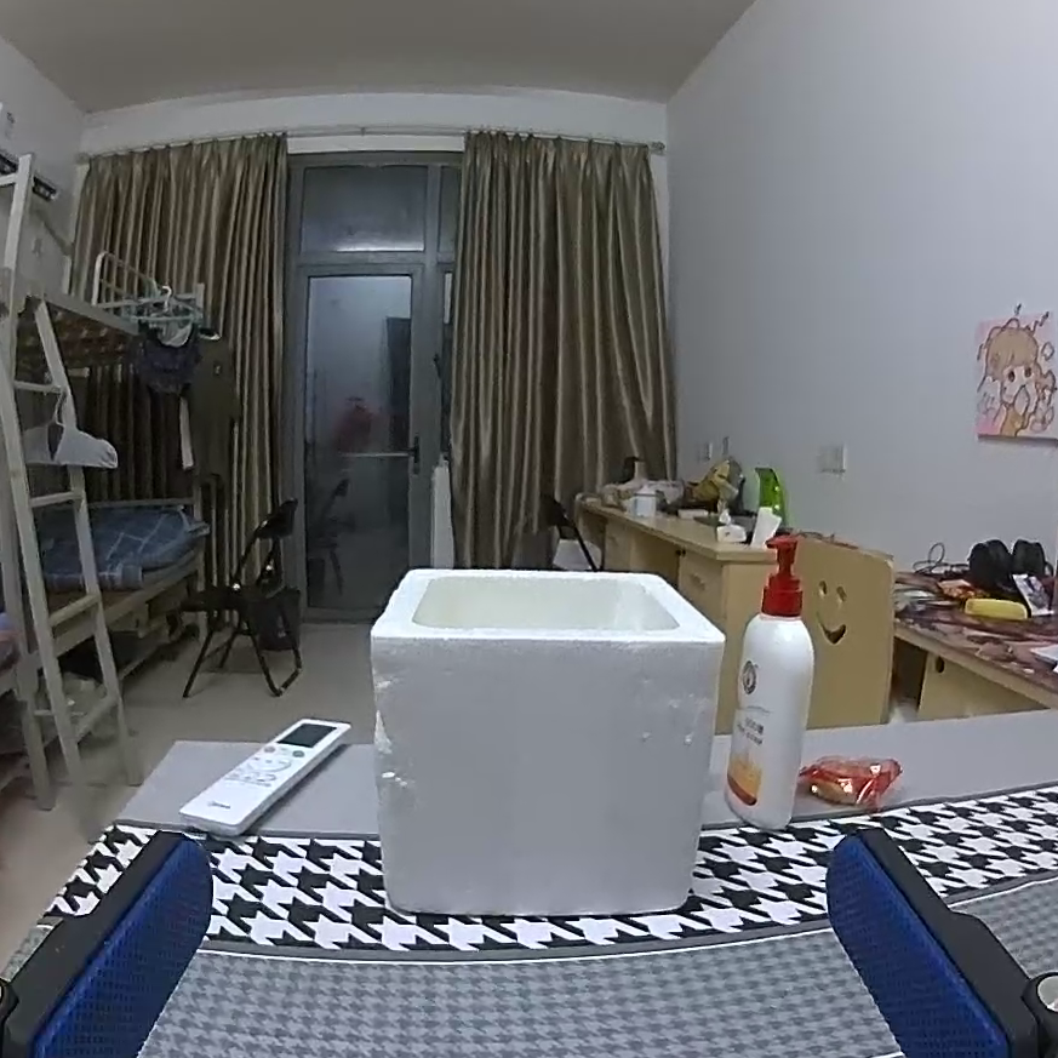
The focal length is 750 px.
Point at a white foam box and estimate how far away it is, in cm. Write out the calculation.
Position in the image: (542, 707)
Endpoints: (376, 740), (711, 747)
Size in the image = sqrt((711 - 376)**2 + (747 - 740)**2) = 335 px
Physical size ~ 16.9 cm
Distance = focal length * physical size / size in the image = 750 * 16.9 / 335 = 37.8 cm
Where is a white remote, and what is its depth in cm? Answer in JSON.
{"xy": [272, 772], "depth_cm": 51.8}
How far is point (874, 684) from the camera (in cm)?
121.5
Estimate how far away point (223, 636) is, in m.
3.522
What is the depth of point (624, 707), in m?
0.362
